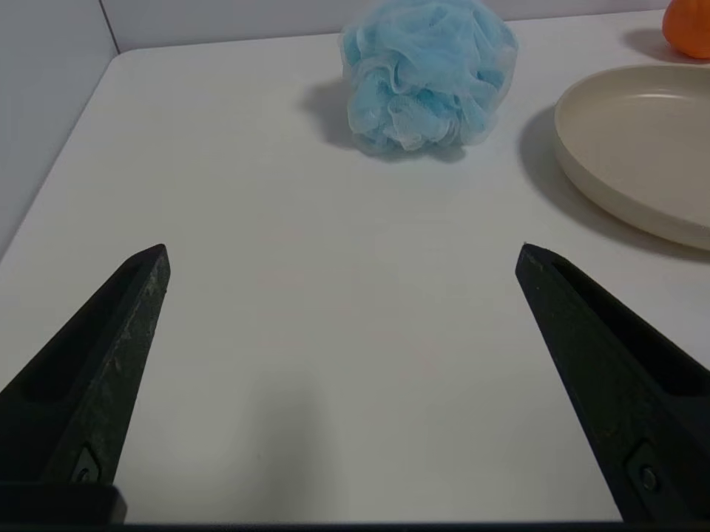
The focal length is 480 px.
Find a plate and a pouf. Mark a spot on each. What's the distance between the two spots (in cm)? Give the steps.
Plate: at (667, 148), depth ≈ 36.0 cm
Pouf: at (426, 76), depth ≈ 32.9 cm
Difference across the image ≈ 19.7 cm
Depth difference = 36.0 - 32.9 = 3.1 cm
Distance = √(difference across the image² + depth difference²) = √(19.7² + 3.1²) = 19.9 cm
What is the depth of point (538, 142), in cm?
37.9
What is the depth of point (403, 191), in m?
0.358
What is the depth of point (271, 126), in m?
0.426
